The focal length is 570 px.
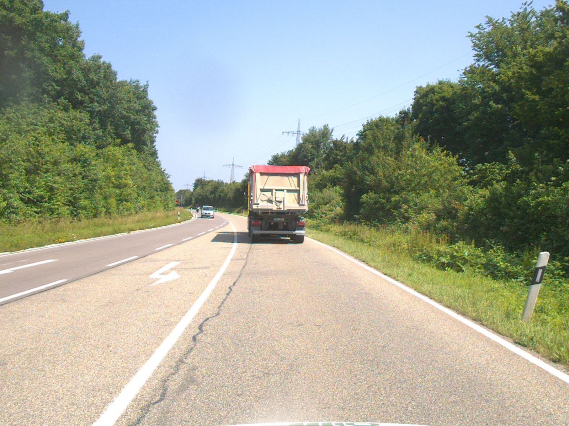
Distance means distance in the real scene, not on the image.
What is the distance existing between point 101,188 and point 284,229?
83.2ft

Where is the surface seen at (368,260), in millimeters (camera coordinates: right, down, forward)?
(2561, 1397, 17503)

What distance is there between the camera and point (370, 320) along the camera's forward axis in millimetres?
8110

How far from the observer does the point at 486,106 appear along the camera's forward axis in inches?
1750

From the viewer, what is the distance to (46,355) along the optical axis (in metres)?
5.90

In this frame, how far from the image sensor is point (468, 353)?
6.30 meters

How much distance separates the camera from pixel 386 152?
127ft

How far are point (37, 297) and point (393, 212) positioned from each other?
28656mm

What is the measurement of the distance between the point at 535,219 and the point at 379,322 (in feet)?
38.7

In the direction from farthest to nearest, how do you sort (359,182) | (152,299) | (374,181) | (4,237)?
(359,182)
(374,181)
(4,237)
(152,299)

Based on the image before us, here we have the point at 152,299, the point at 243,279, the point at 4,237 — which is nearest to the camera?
the point at 152,299

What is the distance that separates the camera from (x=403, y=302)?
9607mm

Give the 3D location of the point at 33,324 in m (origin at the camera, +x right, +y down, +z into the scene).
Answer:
(-3.25, 1.38, 7.55)

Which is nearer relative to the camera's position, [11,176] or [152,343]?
[152,343]

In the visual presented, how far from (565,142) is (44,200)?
2711cm

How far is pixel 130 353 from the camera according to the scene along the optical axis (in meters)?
6.17

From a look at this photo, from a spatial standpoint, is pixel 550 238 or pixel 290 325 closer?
pixel 290 325

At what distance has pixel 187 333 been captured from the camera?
23.5 ft

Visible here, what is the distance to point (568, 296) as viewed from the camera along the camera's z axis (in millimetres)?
9008

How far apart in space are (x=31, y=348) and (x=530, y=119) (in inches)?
1010

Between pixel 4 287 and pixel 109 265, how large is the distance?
4330mm

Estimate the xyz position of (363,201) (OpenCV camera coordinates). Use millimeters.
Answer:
(5444, -786, 39308)

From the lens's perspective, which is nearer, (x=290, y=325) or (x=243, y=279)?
(x=290, y=325)
